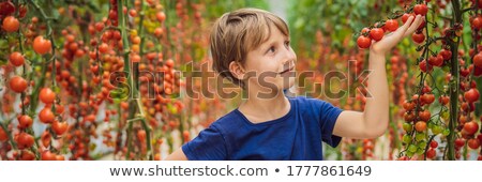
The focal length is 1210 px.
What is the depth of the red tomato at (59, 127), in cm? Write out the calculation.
Edges: (51, 127), (68, 127)
Real span ~ 3.6 cm
Apparent span = 68 - 51 = 17 px
Distance = focal length * real span / apparent span = 1210 * 3.6 / 17 = 256.2 cm
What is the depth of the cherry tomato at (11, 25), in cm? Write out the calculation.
Edges: (2, 24), (19, 24)
Real span ~ 3.6 cm
Apparent span = 19 - 2 = 17 px
Distance = focal length * real span / apparent span = 1210 * 3.6 / 17 = 256.2 cm
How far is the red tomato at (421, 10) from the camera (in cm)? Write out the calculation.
Edges: (412, 10), (427, 10)
Real span ~ 2.8 cm
Apparent span = 427 - 412 = 15 px
Distance = focal length * real span / apparent span = 1210 * 2.8 / 15 = 225.9 cm
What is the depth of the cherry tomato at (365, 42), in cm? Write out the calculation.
Edges: (356, 41), (371, 41)
Real span ~ 2.9 cm
Apparent span = 371 - 356 = 15 px
Distance = focal length * real span / apparent span = 1210 * 2.9 / 15 = 233.9 cm
